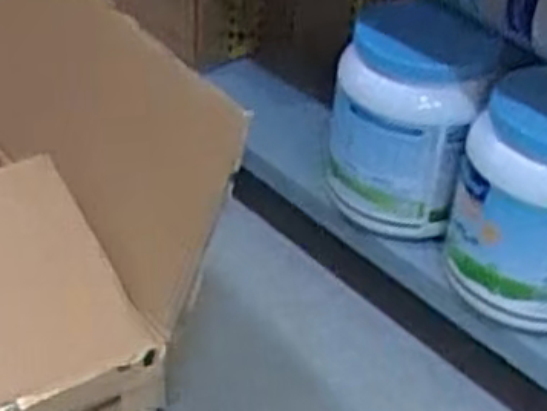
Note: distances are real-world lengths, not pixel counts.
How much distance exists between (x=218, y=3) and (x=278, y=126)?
0.599ft

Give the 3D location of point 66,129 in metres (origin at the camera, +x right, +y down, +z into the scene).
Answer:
(-0.211, -0.077, 1.008)

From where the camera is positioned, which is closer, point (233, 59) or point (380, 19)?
point (380, 19)

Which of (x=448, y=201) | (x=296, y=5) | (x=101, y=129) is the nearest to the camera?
(x=448, y=201)

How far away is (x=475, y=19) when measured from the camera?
0.838m

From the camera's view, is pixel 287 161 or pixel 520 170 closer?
pixel 520 170

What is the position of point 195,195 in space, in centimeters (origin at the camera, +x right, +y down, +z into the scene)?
(-8.0, -1.0, 102.1)

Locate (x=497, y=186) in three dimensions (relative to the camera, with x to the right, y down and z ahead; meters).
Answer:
(0.169, -0.015, 0.766)

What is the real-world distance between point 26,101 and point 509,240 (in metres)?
0.519

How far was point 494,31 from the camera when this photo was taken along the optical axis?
0.823 m

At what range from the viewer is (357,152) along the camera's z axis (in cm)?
88.7

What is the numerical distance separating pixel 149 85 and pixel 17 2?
0.136 meters

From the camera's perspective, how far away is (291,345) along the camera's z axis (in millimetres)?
938

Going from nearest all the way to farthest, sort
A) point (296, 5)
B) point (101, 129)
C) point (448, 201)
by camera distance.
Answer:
1. point (448, 201)
2. point (101, 129)
3. point (296, 5)

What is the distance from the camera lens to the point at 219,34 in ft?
3.895

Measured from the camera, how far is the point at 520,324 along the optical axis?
0.818m

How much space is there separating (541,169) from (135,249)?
49.7 cm

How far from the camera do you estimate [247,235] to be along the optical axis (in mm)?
1021

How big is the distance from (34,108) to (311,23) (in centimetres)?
35.1

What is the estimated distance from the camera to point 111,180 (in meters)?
1.034

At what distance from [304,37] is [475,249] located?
464 millimetres

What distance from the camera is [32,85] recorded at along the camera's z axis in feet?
3.240
